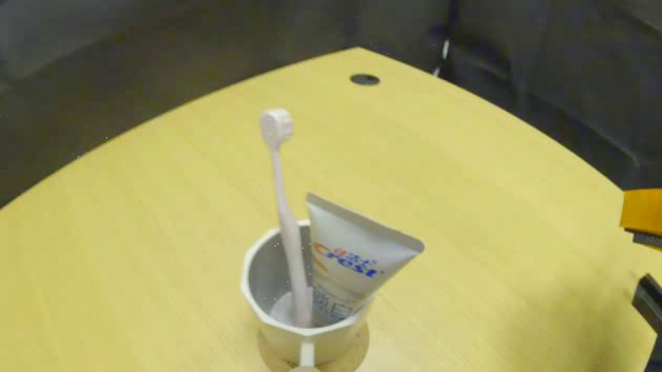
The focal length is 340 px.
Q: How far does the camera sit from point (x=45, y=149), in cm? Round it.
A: Looking through the camera, point (x=45, y=149) is about 44cm away.
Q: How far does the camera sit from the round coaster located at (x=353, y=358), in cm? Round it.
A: Looking through the camera, the round coaster located at (x=353, y=358) is about 28cm away.
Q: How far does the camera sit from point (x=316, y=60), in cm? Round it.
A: Looking through the camera, point (x=316, y=60) is about 76cm away.
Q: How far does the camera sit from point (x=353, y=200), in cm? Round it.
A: Looking through the camera, point (x=353, y=200) is about 44cm away.
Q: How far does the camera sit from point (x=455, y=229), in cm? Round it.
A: Looking through the camera, point (x=455, y=229) is about 41cm away.
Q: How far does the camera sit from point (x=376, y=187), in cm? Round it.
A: Looking through the camera, point (x=376, y=187) is about 46cm away.
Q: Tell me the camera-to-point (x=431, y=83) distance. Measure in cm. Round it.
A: The depth of point (x=431, y=83) is 70cm.
